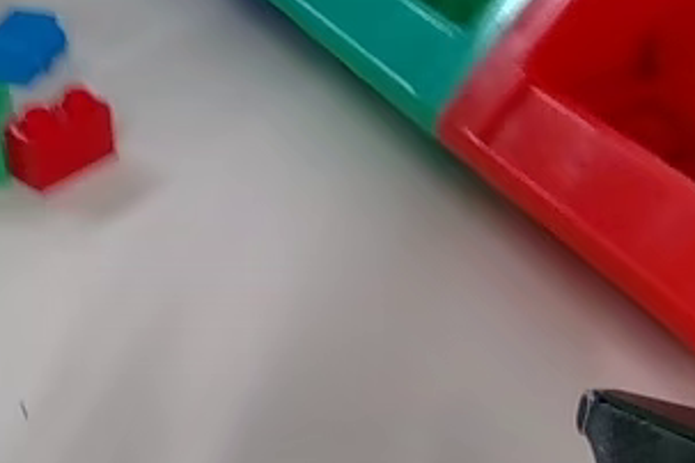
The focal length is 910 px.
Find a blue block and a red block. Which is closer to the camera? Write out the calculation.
Blue block: at (26, 42), depth: about 32.0 cm
Red block: at (60, 138), depth: about 27.4 cm
Depths: 27.4 < 32.0
Closer: red block
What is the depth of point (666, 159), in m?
0.238
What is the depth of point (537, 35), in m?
0.235
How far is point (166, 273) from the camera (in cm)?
25.0
